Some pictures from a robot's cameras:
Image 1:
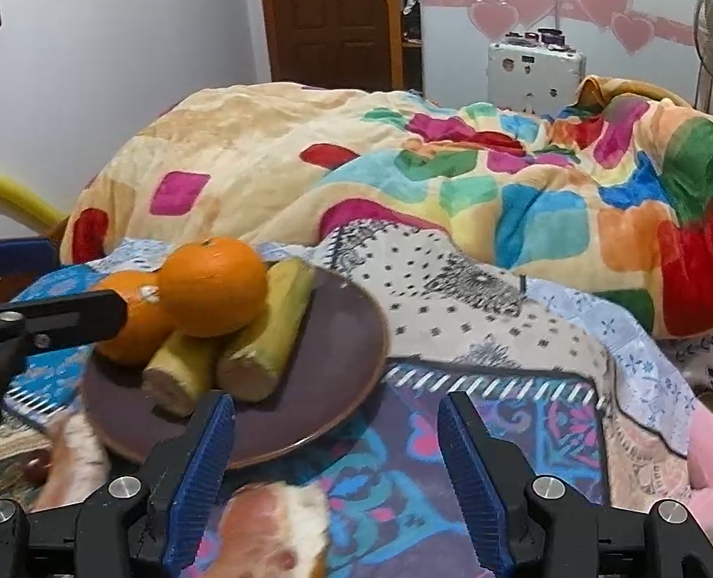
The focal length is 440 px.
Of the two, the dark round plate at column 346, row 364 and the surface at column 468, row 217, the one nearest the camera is the dark round plate at column 346, row 364.
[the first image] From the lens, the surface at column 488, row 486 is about 0.08 m away.
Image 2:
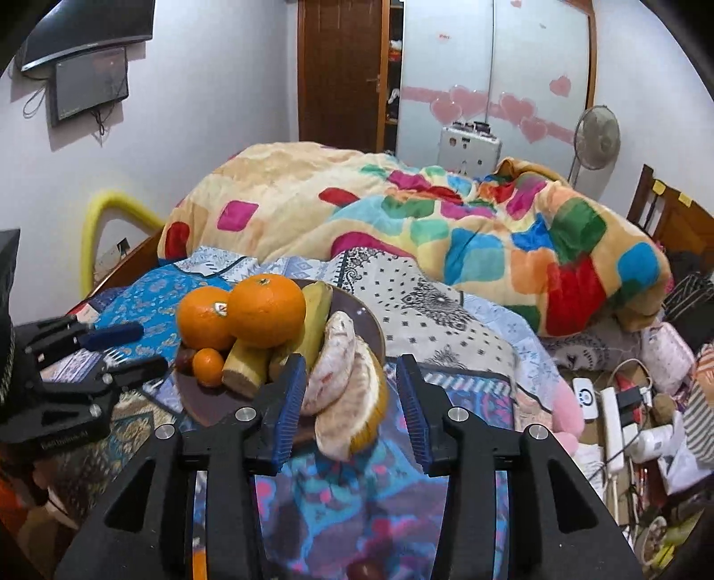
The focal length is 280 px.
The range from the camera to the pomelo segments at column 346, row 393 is 0.18 m.
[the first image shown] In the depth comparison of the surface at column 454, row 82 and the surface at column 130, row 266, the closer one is the surface at column 130, row 266.
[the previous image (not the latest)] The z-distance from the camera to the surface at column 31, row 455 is 0.19 m.
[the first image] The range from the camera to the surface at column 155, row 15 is 1.59 m.
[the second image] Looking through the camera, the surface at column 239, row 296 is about 0.19 m away.
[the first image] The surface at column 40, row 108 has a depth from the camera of 1.13 m.
